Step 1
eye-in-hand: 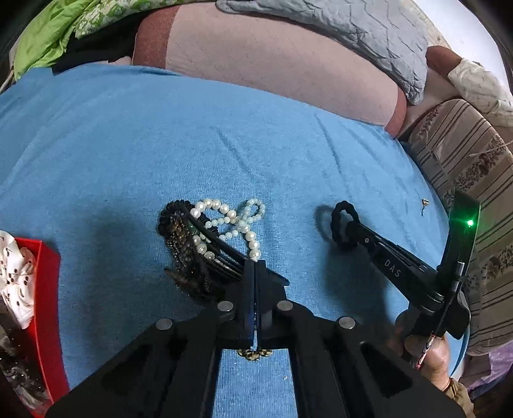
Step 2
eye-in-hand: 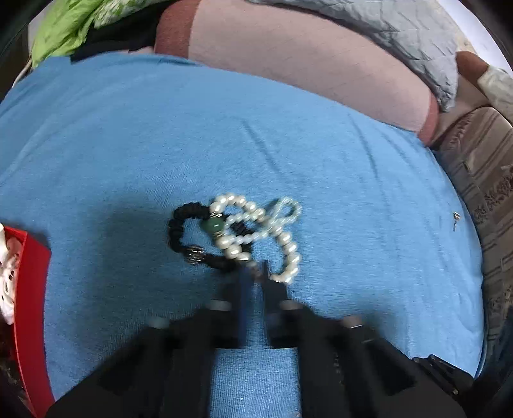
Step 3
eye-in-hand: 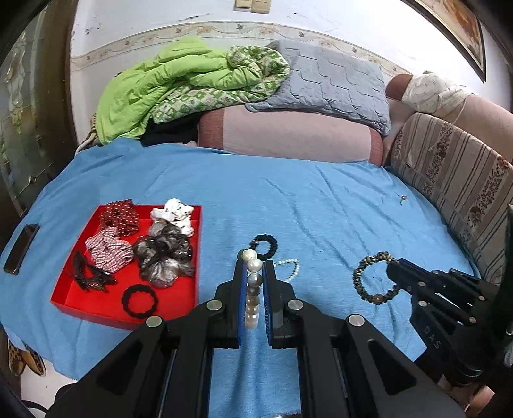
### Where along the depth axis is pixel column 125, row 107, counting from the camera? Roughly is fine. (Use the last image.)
57 cm, roughly.

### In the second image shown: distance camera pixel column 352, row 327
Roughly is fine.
Somewhere near 6 cm.

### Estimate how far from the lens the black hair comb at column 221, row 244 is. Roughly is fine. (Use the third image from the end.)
The black hair comb at column 221, row 244 sits about 15 cm away.

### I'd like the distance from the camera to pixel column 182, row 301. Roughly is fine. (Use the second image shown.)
Depth: 11 cm.

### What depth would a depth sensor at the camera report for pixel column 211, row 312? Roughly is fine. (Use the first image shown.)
It's 7 cm away.

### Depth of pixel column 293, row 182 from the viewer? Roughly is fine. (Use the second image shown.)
It's roughly 18 cm from the lens.

